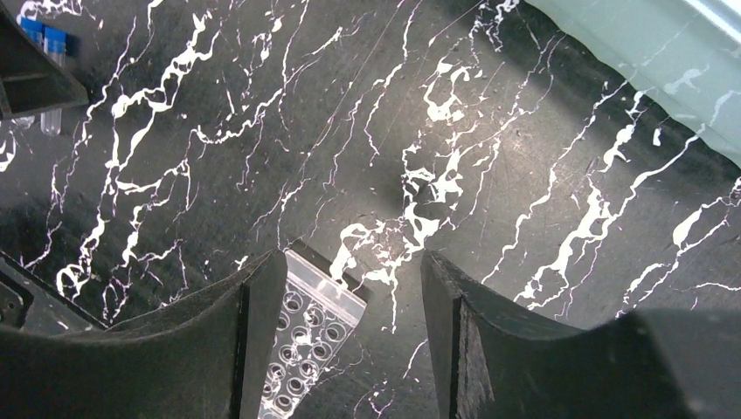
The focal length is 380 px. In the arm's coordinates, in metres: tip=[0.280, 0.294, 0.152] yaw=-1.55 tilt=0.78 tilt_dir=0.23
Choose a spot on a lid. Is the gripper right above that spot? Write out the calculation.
Lid: at (37, 25)
Where the gripper would land: (394, 215)
Error right in the picture: about -0.281 m
Error up in the picture: about 0.147 m
Picture right, in the arm's axes = (cos(yaw), sin(yaw)) = (cos(-1.55), sin(-1.55)) = (0.021, -1.000)
Picture up, in the arm's axes = (-sin(yaw), cos(yaw)) = (1.000, 0.021)
Move = error right * picture right + error up * picture up = -0.281 * (0.021, -1.000) + 0.147 * (1.000, 0.021) = (0.141, 0.284) m
Target = tip + move = (0.280, 0.294) + (0.141, 0.284) = (0.421, 0.578) m
Distance to move = sqrt(0.141^2 + 0.284^2) = 0.317 m
Lined up (within 0.02 m)? 0.317 >= 0.02, so no
